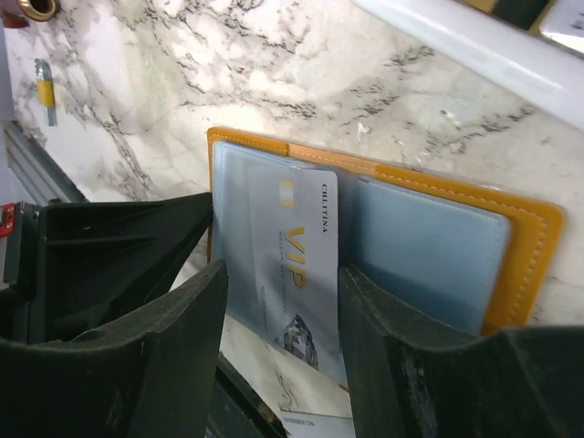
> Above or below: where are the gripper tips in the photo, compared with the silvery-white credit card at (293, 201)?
In the photo, the gripper tips are below the silvery-white credit card at (293, 201).
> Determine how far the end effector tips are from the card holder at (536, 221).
Approximately 0.09 meters.
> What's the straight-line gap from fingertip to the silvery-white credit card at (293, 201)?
It's 0.03 meters.
